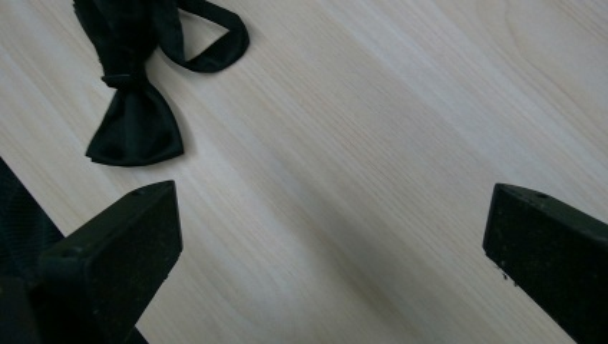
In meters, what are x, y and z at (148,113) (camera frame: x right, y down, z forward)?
(-0.082, -0.030, 0.163)

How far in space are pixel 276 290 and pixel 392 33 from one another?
0.476 feet

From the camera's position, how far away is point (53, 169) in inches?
7.03

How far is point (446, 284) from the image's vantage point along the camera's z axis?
5.90 inches

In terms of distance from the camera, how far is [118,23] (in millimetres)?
155

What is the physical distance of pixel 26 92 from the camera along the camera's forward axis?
18.5cm

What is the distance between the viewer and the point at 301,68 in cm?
16.5

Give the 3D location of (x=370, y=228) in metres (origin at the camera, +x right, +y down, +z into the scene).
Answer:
(0.034, 0.029, 0.156)

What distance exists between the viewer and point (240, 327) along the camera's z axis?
16.1 centimetres

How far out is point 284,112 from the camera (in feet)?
0.540

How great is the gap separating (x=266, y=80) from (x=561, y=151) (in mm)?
149

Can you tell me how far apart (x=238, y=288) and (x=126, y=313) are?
4.01 inches

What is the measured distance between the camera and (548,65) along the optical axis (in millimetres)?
150

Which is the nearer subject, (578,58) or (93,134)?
(578,58)

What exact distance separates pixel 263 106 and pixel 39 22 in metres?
0.150

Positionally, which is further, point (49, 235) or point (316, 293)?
point (49, 235)

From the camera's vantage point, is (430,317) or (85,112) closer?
(430,317)

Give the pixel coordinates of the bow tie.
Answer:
(139, 122)
